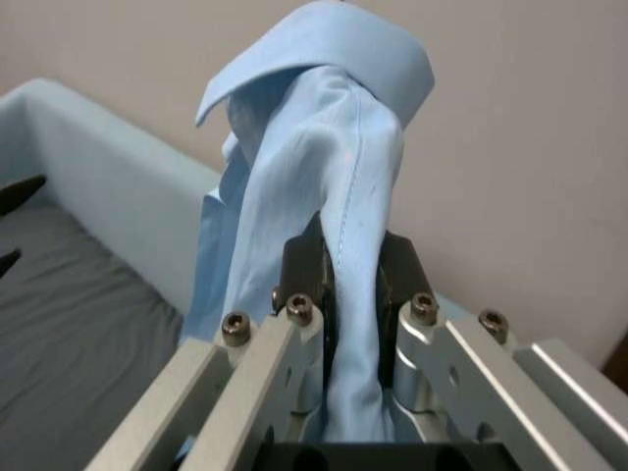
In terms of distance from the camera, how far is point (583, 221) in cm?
51.6

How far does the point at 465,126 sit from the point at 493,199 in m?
0.113

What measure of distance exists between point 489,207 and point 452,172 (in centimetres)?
8.1

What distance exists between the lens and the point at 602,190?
19.38 inches

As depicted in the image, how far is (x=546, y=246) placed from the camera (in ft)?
1.821

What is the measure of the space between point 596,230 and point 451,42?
0.327 metres

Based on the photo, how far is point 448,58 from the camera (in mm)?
545

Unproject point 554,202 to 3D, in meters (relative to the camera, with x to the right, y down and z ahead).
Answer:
(0.408, -0.044, 0.529)

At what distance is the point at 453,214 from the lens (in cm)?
62.1

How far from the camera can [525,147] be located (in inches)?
20.74

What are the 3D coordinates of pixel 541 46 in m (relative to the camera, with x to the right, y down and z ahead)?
(0.349, -0.217, 0.479)

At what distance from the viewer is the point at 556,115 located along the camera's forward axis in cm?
49.3

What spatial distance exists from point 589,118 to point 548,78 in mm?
73

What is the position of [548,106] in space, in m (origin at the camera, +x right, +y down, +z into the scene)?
(0.372, -0.154, 0.495)

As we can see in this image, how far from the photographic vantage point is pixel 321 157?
0.139 meters

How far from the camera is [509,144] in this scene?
53.7 centimetres

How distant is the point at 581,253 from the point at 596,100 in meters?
0.187

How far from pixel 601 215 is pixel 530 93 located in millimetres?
185

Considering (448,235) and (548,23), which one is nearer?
(548,23)
